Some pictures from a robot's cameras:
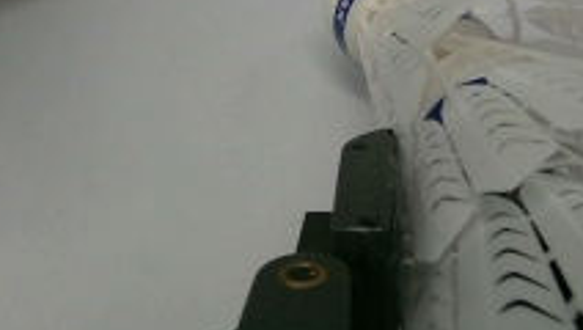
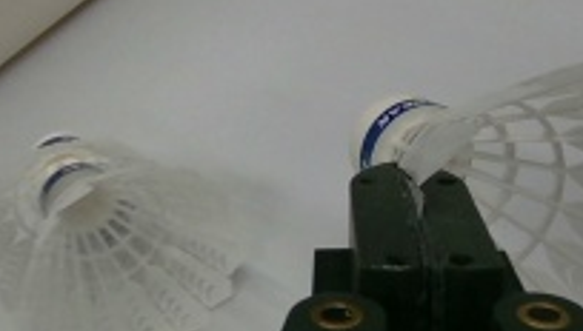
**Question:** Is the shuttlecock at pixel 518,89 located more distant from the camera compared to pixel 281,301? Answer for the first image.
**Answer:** yes

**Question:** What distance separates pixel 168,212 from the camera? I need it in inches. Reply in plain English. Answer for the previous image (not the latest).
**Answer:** The range from the camera to pixel 168,212 is 5.8 inches.

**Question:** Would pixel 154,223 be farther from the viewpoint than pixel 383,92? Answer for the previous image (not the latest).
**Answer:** yes

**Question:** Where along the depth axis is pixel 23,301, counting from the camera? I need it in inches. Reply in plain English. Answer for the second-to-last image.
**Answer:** Along the camera's viewing axis, pixel 23,301 is 5.6 inches out.

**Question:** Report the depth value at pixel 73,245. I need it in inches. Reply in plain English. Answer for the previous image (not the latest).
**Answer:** The picture puts pixel 73,245 at a depth of 5.8 inches.

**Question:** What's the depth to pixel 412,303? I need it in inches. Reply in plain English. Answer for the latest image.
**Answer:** The distance between the lens and pixel 412,303 is 3.0 inches.

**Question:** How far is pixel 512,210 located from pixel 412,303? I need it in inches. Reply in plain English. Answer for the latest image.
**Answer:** Pixel 512,210 and pixel 412,303 sit about 2.3 inches from each other.

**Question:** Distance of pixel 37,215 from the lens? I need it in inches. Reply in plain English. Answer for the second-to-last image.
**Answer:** The depth of pixel 37,215 is 6.2 inches.

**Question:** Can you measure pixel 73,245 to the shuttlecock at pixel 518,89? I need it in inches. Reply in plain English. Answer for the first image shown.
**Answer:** distance from pixel 73,245 to the shuttlecock at pixel 518,89 is roughly 4.3 inches

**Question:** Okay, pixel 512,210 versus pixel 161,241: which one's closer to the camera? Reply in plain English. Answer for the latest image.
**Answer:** In the comparison between pixel 512,210 and pixel 161,241, the closer to the camera is pixel 512,210.

